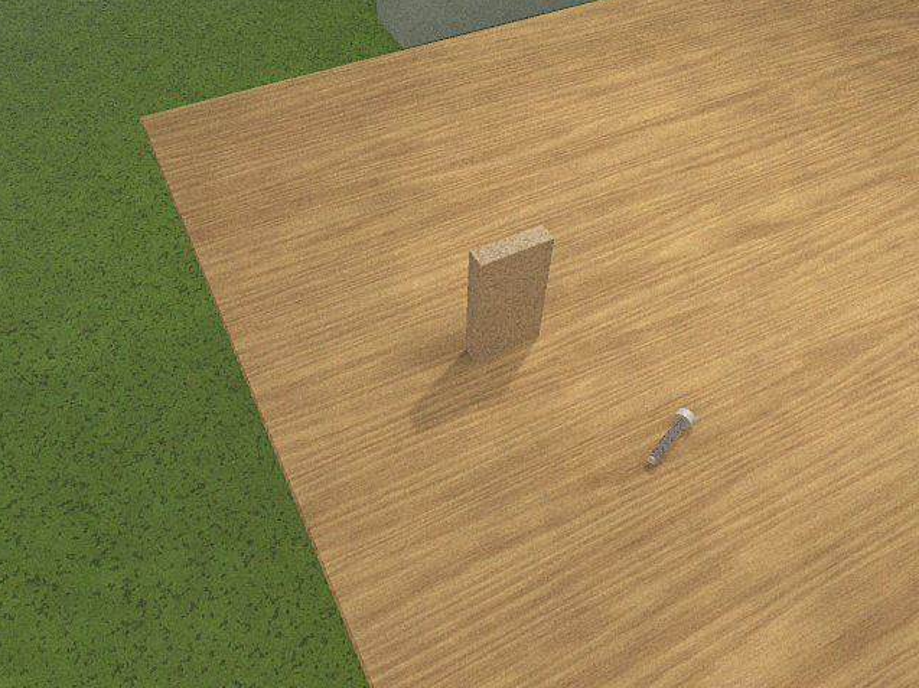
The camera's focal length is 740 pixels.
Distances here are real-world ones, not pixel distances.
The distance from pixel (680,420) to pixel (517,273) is 6.7 in.
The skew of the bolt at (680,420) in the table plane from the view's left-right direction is 49°.
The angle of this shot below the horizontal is 52°.
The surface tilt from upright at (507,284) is 0°.
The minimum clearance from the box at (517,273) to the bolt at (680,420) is 5.1 in.
